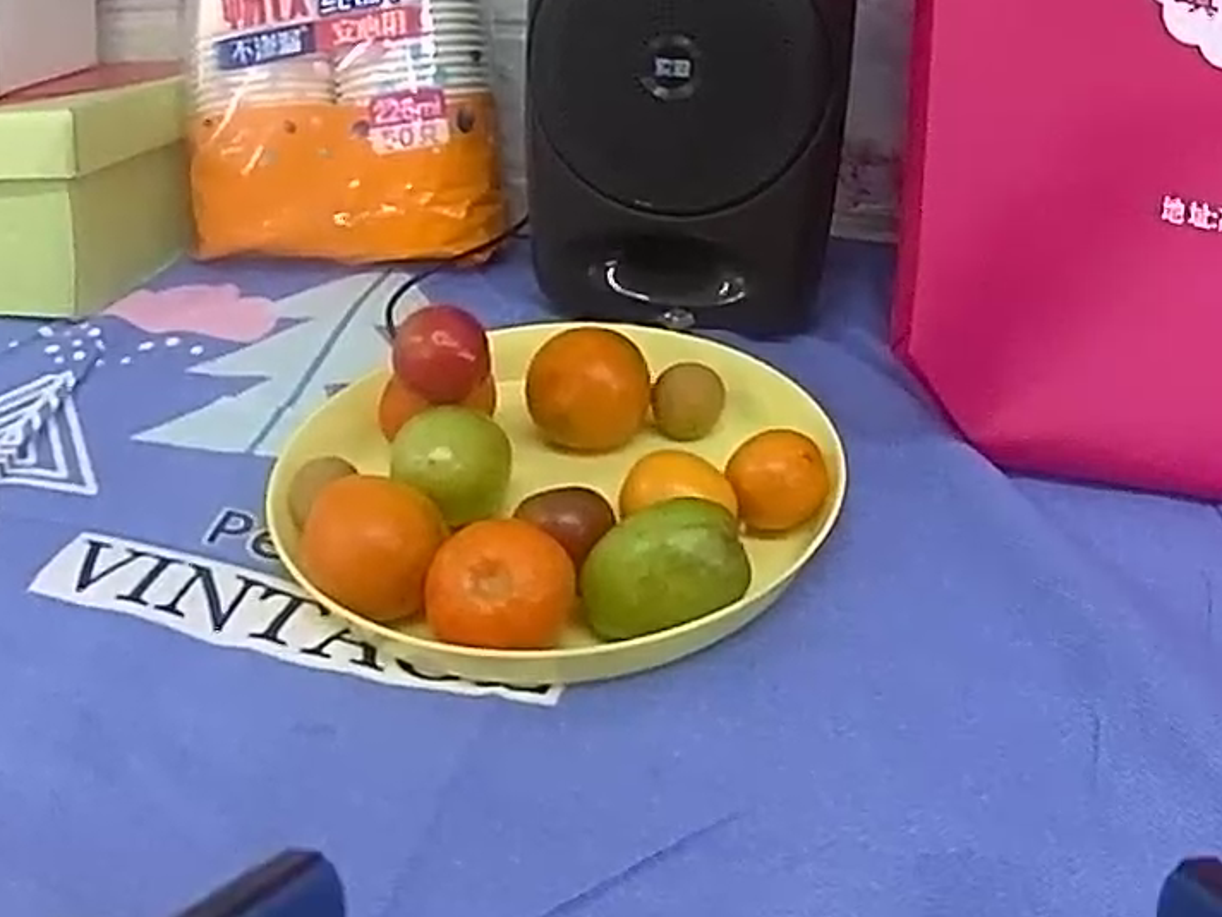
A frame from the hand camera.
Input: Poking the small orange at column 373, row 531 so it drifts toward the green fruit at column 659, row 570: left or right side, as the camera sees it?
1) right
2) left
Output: 2)
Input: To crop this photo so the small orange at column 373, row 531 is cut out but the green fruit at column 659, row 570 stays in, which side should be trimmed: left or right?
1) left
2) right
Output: 1)
